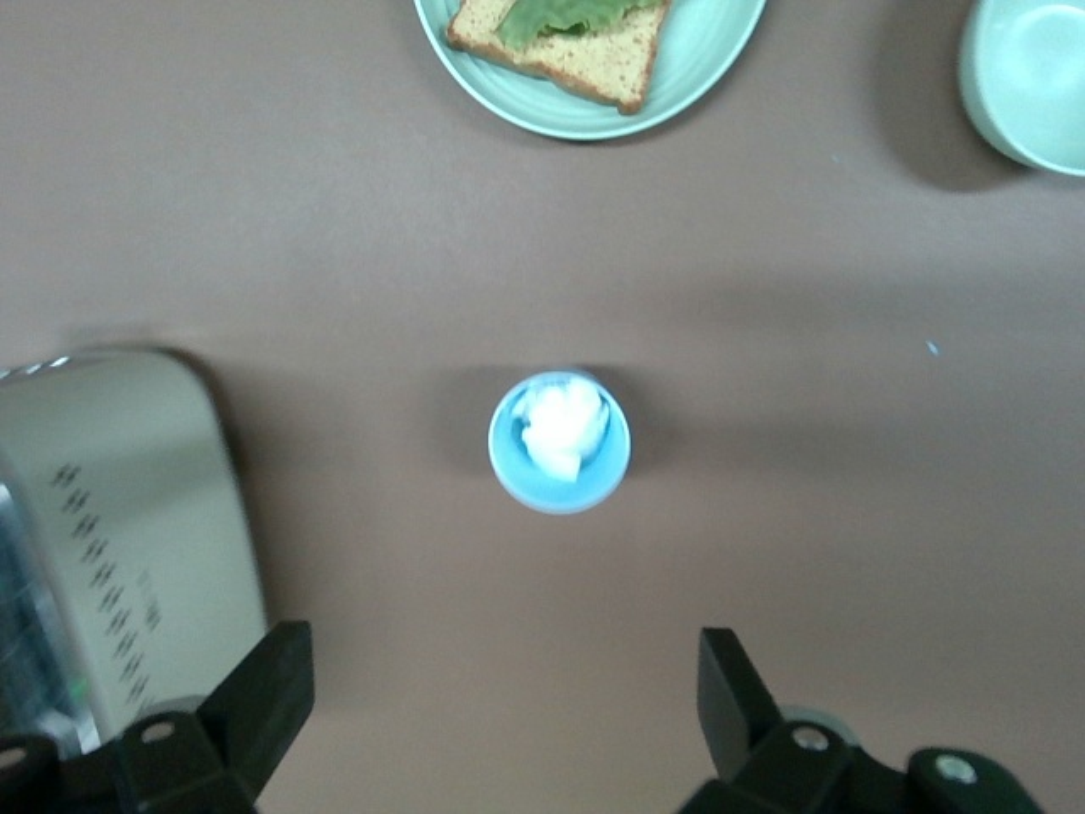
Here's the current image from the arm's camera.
> Depth estimate for the tissue, please. Tell me briefly.
The tissue sits about 39.6 centimetres away.
> Depth estimate for the brighter blue cup, please. Tell me briefly.
The brighter blue cup sits about 38.8 centimetres away.
> What gripper opening do I need for the tissue? Tell me briefly.
Somewhere near 5.5 centimetres.
